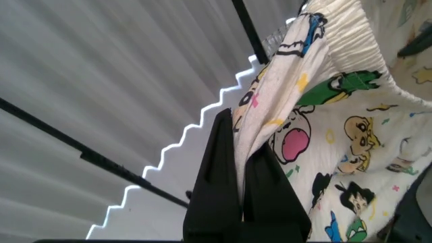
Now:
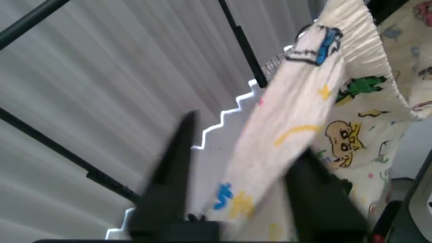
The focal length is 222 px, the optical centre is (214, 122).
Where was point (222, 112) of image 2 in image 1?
[221, 90]
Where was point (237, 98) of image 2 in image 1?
[236, 75]
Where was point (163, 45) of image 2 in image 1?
[157, 17]
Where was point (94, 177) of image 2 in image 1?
[88, 158]
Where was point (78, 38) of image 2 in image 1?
[64, 8]
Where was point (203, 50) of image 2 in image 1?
[200, 23]
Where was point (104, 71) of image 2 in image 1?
[95, 45]
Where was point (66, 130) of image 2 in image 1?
[58, 109]
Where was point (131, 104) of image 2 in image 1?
[125, 82]
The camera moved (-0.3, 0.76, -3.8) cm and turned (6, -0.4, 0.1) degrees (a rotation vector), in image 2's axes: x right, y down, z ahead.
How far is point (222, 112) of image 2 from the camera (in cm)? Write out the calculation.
Same point in image 1: (221, 90)
Lens distortion: small
Without the rotation = (221, 90) rotated by (-6, 0.4, -0.1) degrees = (222, 113)
Disparity in y = 113 - 112 = 1 px, too small to triangulate
Estimated depth ≈ 167.3 cm
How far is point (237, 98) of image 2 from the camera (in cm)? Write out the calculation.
Same point in image 1: (236, 75)
Lens distortion: small
Without the rotation = (236, 75) rotated by (-6, 0.4, -0.1) degrees = (237, 99)
Disparity in y = 99 - 98 = 1 px, too small to triangulate
Estimated depth ≈ 169.8 cm
